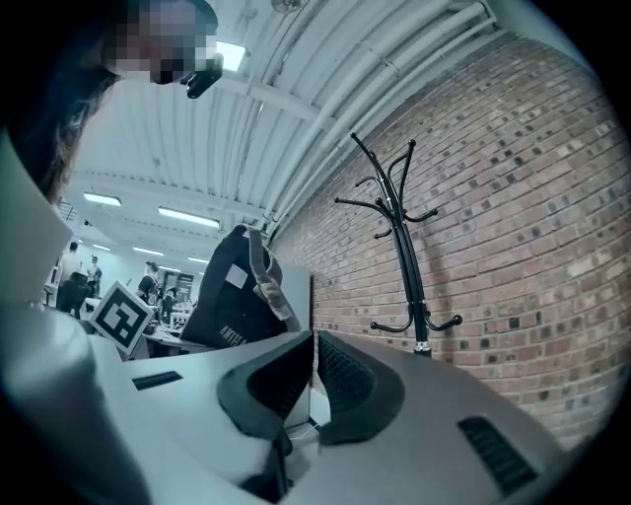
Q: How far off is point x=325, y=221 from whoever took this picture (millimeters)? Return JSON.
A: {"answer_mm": 1456}
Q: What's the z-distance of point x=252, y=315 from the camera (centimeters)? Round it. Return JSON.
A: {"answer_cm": 23}
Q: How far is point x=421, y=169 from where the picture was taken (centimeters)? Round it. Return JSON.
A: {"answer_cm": 67}
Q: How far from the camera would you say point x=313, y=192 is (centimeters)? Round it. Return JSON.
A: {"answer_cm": 186}
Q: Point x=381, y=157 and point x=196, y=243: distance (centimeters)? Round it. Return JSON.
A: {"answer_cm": 431}
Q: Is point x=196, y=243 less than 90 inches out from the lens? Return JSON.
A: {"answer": false}
